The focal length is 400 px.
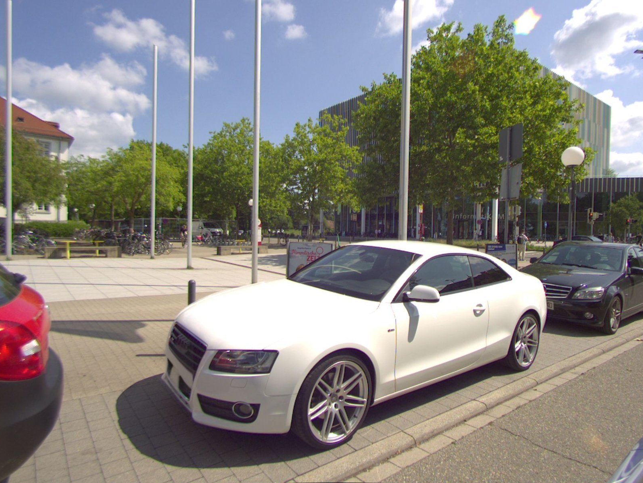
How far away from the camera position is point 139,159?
2308 cm

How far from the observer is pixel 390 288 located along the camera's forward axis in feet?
16.1

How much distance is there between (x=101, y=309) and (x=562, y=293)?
27.5ft

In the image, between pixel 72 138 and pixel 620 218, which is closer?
pixel 620 218

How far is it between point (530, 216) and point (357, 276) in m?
69.8

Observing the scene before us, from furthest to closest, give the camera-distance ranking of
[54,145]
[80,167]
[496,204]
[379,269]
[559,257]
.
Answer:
1. [496,204]
2. [54,145]
3. [80,167]
4. [559,257]
5. [379,269]

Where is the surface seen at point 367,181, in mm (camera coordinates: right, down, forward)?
(2225, -2743, 18989)

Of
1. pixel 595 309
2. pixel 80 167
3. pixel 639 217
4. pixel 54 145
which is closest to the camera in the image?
pixel 595 309

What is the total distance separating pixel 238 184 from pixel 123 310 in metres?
30.7

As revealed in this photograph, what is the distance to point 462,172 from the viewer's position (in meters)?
16.5

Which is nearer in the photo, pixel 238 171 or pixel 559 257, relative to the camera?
pixel 559 257

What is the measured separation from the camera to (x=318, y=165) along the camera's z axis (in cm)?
2862

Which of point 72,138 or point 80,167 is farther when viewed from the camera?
point 72,138

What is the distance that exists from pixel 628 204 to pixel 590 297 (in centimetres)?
4970

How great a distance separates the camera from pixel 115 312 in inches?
278

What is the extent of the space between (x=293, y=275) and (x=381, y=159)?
16137 millimetres

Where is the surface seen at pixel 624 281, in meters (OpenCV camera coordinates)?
(5.03, 0.63, 6.43)

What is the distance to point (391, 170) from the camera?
22.6 m

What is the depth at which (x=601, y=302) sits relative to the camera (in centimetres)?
605

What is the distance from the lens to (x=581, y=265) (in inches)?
277

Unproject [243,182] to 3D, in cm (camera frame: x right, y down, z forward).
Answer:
(-717, -529, 3733)

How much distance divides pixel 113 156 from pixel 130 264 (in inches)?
396

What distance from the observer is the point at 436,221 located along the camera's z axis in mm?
71030
